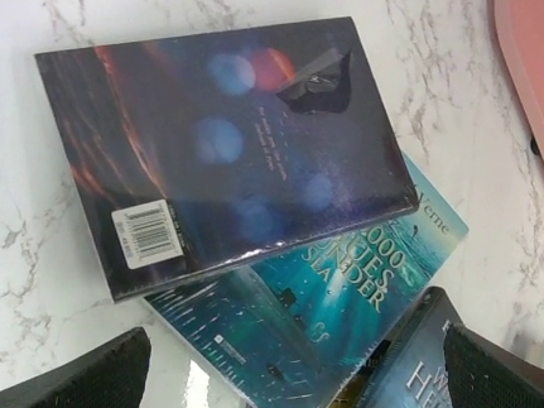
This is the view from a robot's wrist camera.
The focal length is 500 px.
(1) Hey, quick question: would the dark blue book at (x=229, y=149) be too wide for the gripper if the fingers open to 7.4 centimetres? Reply YES or NO.
Solution: YES
(2) Against the dark blue book at (x=229, y=149), is the teal book at (x=289, y=324) down or up in the picture?
Solution: down
